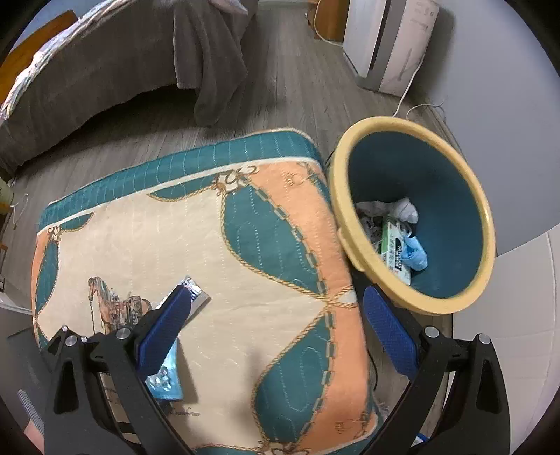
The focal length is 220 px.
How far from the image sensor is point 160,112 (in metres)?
0.641

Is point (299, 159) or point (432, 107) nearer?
point (299, 159)

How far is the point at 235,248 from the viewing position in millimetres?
208

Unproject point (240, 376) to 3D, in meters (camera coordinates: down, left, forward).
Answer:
(0.136, 0.034, 0.163)

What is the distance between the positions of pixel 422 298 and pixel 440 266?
0.184 metres

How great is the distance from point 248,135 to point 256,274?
0.173 metres

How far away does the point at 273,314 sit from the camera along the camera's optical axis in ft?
0.602

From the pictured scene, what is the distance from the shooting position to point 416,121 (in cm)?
63.7

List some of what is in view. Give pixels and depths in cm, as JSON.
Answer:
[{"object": "green-and-white box", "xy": [394, 250], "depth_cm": 34.5}]

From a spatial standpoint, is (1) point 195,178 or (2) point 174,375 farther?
(1) point 195,178

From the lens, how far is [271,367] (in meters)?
0.165

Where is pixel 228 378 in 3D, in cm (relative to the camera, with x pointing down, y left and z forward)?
(14.0, 4.5, 16.2)

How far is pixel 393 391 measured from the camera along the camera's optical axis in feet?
1.075

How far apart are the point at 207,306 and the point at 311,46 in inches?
52.23

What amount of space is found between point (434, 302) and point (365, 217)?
300 millimetres

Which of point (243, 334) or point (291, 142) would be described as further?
point (291, 142)

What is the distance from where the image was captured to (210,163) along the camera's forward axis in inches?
9.25

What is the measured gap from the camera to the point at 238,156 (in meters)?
0.238
